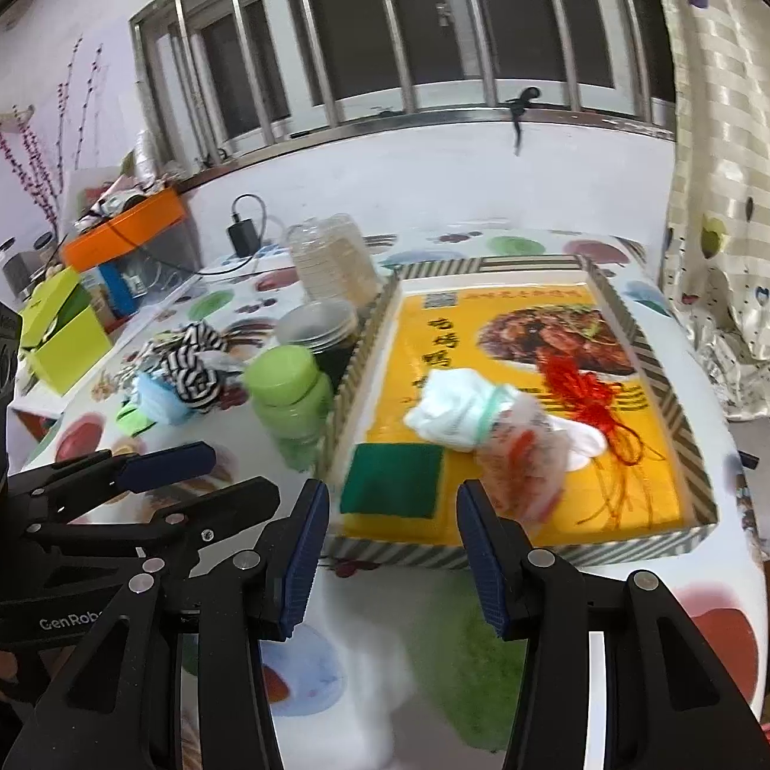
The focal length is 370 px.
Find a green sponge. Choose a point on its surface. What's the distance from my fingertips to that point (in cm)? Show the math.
Where the fingertips would meet: pixel (392, 498), depth ≈ 12.9 cm
Green sponge: pixel (393, 481), depth ≈ 19.5 cm
Forward = object depth - fingertip depth = 19.5 - 12.9 = 6.6 cm
Right of the fingertips ≈ 0.1 cm
Down from the fingertips ≈ 0.9 cm
Straight-line distance = sqrt(forward^2 + right^2 + down^2) = sqrt(6.6^2 + 0.1^2 + 0.9^2) = 6.7 cm
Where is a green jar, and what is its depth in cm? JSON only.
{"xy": [288, 394], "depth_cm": 23.7}
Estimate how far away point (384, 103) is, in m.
0.503
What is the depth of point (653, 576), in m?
0.061
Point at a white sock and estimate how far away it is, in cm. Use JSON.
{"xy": [451, 409], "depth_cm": 21.7}
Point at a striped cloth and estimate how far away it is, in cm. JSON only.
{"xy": [193, 371], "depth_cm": 31.4}
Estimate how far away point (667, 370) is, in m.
0.247
